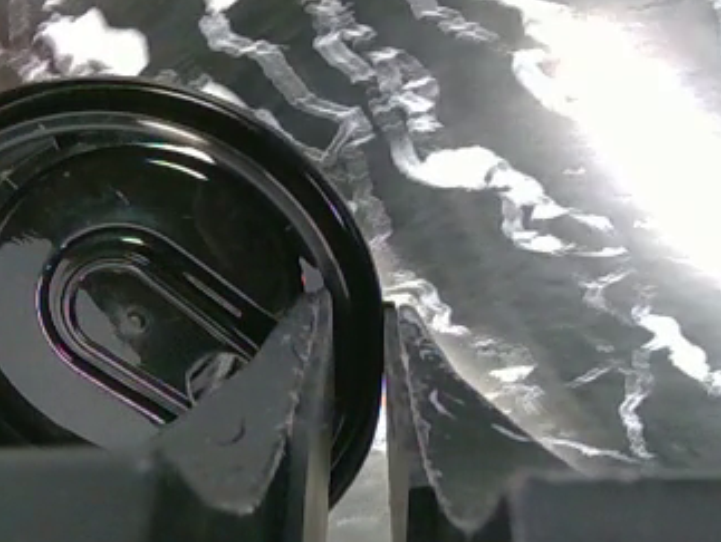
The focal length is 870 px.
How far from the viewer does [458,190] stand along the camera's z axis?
325 mm

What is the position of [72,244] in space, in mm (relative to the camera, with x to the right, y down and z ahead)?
(-50, -5, 153)

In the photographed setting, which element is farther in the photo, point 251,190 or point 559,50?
point 559,50

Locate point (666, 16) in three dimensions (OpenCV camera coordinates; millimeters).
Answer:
(112, -93, 309)

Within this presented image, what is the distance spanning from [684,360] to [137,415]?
9.23 inches

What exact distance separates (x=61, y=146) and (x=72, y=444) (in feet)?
0.192

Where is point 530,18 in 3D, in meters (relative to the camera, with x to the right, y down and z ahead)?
(0.062, -0.093, 0.313)

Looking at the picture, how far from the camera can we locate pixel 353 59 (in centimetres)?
32.0

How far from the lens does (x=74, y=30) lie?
0.324m

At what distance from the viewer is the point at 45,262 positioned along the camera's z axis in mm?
154

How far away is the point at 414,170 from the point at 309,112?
0.045 m

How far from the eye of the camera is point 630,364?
0.333 meters

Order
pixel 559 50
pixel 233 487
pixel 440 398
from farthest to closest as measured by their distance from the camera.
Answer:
1. pixel 559 50
2. pixel 440 398
3. pixel 233 487

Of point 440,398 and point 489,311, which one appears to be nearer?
point 440,398

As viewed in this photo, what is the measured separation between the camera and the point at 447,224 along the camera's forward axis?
328mm

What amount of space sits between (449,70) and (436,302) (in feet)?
0.287

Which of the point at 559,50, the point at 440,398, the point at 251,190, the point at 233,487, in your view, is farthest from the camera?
the point at 559,50

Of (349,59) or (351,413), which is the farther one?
(349,59)

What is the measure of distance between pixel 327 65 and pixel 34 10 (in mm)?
113

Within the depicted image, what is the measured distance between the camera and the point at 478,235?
32.8cm

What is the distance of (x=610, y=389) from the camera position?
0.335 metres

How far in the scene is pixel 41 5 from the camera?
0.324 meters

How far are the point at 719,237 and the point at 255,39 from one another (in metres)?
0.189
